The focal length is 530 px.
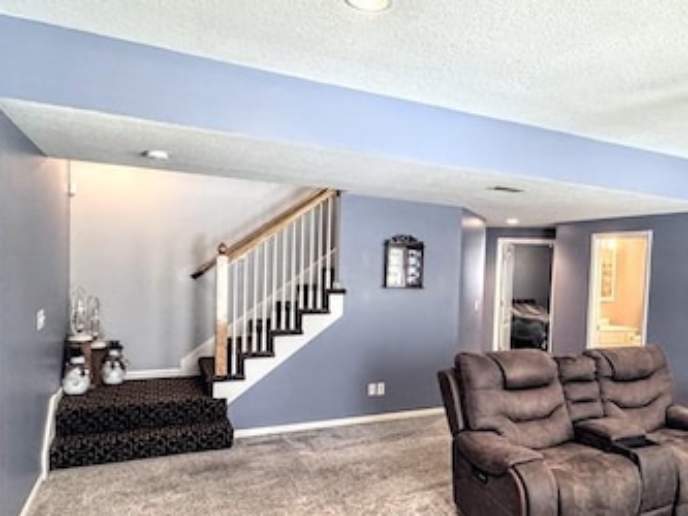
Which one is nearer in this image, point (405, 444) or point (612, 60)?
point (612, 60)

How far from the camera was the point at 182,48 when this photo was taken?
2.81 meters

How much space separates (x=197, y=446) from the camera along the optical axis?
14.8ft

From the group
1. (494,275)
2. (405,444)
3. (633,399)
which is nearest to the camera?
(633,399)

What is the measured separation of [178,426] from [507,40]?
12.8 ft

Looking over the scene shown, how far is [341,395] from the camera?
17.2 feet

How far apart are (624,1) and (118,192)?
521 cm

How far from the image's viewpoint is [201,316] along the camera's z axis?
6.26 m

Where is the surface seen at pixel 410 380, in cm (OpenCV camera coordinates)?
(74, 131, 551)

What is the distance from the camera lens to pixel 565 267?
21.4 ft

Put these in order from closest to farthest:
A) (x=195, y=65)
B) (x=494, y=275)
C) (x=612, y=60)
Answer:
(x=612, y=60) < (x=195, y=65) < (x=494, y=275)

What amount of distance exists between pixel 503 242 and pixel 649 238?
7.97ft

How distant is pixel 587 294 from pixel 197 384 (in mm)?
4487

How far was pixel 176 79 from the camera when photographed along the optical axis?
2.85m

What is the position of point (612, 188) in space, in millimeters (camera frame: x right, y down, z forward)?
(2088, -532, 3844)

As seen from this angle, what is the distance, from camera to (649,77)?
8.34 feet

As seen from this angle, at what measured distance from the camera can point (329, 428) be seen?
202 inches

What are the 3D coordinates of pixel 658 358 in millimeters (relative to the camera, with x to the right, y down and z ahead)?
(2372, 755, 3601)

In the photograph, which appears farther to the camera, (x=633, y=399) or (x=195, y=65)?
(x=633, y=399)

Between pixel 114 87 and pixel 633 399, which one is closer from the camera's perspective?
pixel 114 87

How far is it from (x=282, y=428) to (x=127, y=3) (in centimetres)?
372

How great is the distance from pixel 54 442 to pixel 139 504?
1.19 m

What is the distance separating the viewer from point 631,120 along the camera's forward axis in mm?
3250
